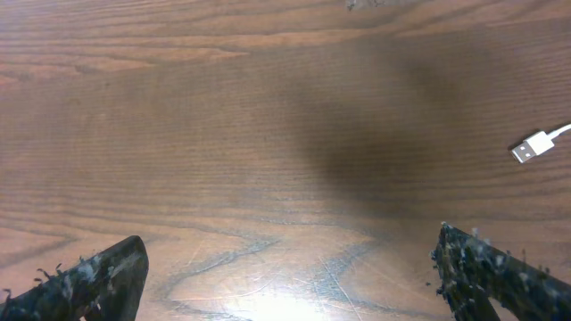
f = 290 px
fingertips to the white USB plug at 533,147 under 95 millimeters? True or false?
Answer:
False
